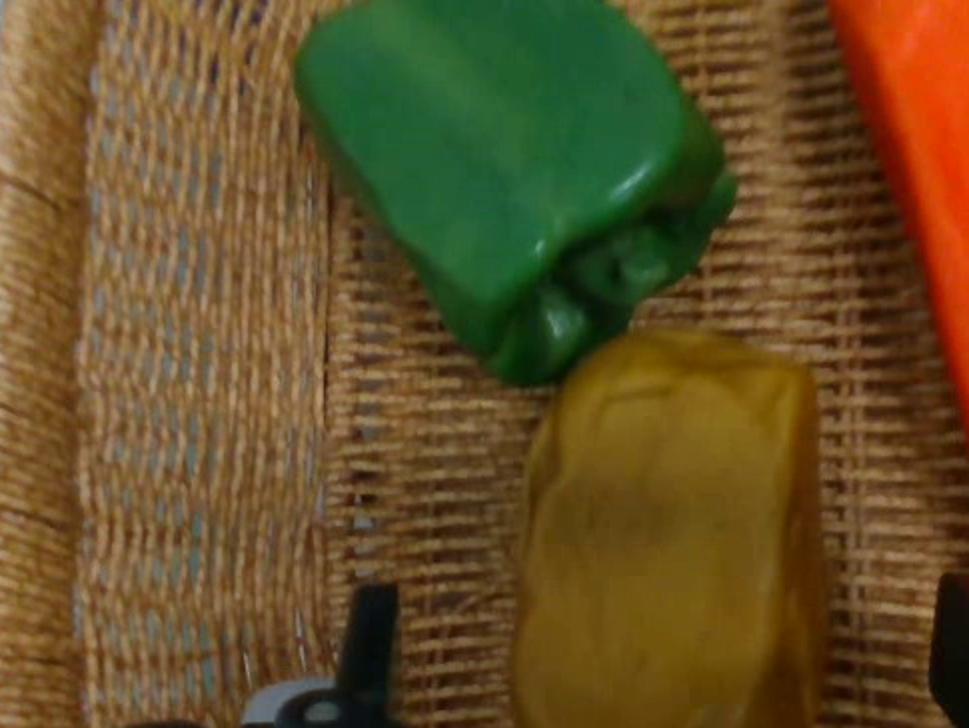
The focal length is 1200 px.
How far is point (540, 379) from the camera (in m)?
0.242
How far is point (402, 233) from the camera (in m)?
0.224
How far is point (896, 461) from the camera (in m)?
0.249
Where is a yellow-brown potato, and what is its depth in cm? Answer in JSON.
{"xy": [668, 669], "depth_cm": 20.7}
